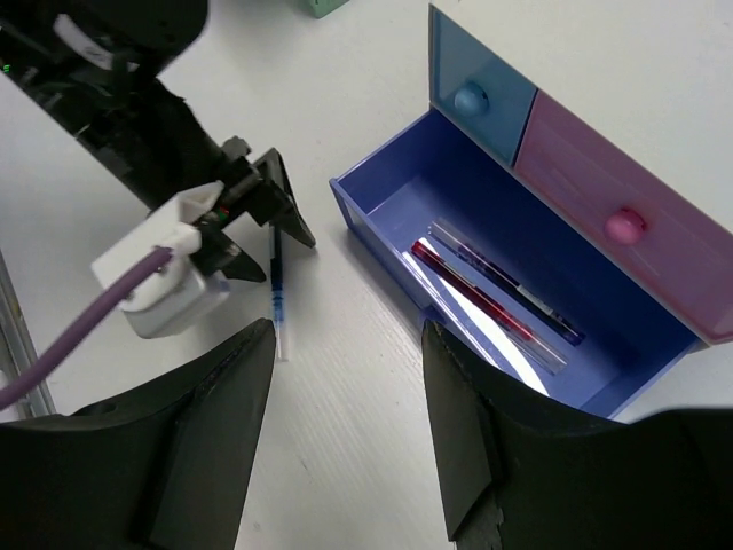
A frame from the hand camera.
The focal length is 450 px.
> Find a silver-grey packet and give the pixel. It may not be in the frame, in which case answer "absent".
absent
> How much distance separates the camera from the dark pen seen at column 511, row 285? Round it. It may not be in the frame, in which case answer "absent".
34 cm
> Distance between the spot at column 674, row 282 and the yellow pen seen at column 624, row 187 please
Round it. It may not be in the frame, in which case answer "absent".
absent
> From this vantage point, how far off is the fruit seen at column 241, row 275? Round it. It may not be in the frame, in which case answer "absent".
absent
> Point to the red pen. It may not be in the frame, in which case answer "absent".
column 474, row 291
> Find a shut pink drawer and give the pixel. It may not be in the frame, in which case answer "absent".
column 608, row 218
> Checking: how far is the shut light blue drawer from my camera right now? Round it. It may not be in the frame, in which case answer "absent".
26 cm
